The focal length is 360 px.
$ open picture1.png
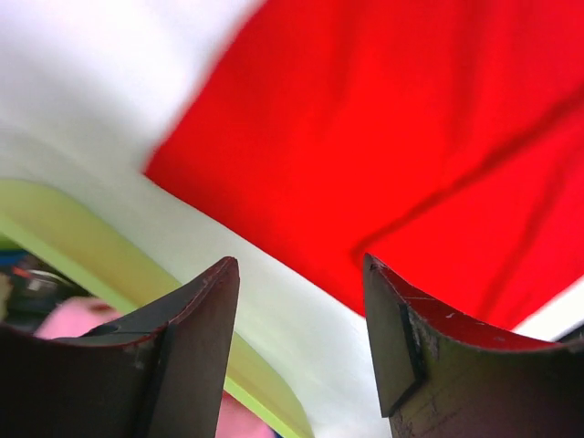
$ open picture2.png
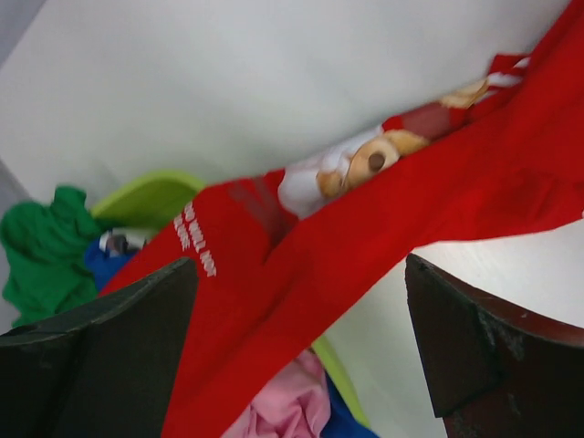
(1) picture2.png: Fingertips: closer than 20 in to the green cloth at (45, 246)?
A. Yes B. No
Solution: A. Yes
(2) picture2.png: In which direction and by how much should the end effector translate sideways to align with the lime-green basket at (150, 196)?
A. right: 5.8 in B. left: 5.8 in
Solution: B. left: 5.8 in
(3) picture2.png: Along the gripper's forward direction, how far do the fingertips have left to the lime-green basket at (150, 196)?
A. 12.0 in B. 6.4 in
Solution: B. 6.4 in
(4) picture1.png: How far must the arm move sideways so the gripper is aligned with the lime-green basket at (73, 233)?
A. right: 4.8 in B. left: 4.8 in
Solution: B. left: 4.8 in
